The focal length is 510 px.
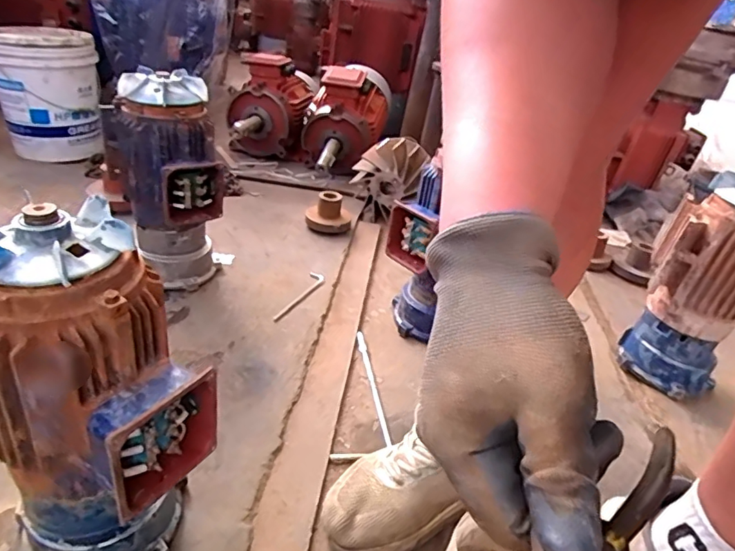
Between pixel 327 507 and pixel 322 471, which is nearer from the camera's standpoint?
pixel 327 507

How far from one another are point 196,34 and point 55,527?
6.621 ft

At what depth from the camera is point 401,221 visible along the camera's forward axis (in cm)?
91.0

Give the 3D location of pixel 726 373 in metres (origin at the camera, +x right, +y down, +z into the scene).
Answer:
(0.829, 0.228, 1.213)

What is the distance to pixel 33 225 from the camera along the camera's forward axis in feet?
1.263

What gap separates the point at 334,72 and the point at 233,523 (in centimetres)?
150.8

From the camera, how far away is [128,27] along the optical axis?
2060mm

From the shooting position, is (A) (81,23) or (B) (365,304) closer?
(B) (365,304)

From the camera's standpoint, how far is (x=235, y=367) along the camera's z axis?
84.8 cm

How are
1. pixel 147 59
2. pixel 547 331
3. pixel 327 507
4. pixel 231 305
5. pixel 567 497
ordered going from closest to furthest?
pixel 567 497
pixel 547 331
pixel 327 507
pixel 231 305
pixel 147 59

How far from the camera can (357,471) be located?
65.6cm

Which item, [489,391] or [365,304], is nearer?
[489,391]

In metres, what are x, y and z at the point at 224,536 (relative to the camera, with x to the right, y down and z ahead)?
(-0.168, 0.305, 0.591)

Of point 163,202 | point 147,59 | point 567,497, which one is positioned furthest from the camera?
point 147,59

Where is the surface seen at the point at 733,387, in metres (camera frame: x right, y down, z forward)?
(0.830, 0.255, 1.192)

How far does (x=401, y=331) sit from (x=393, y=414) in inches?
9.13

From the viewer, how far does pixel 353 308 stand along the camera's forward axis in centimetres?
106.5

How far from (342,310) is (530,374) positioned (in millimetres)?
840

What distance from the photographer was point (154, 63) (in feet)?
6.770

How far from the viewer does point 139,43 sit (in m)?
2.042

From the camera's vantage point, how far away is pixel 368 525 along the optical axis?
0.595 meters

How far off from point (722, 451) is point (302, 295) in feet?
2.462

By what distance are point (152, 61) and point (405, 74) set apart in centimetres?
105.6
